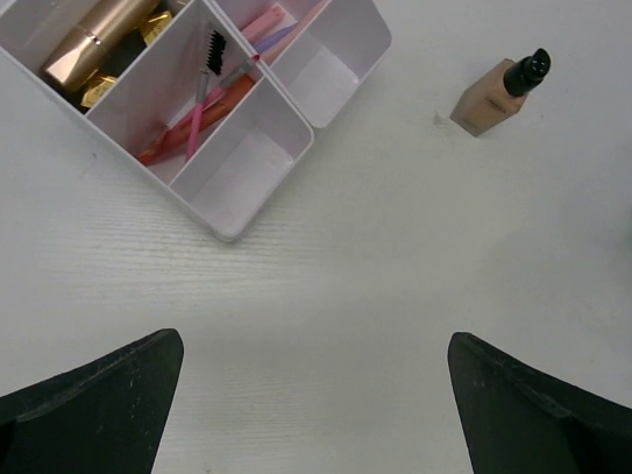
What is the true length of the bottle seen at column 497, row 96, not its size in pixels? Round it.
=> ~4 in
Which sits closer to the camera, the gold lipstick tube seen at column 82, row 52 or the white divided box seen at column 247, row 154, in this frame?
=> the gold lipstick tube
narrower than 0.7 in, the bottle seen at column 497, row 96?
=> no
